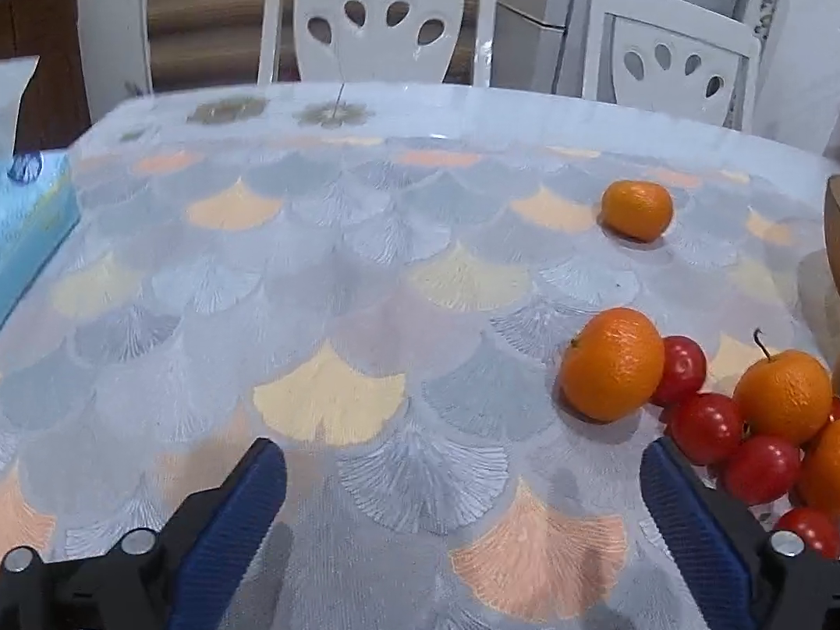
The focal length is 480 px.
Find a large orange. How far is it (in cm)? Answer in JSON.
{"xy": [614, 361], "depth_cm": 15.9}
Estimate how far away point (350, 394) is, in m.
0.174
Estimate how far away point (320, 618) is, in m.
0.112
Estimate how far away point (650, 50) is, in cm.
69.8
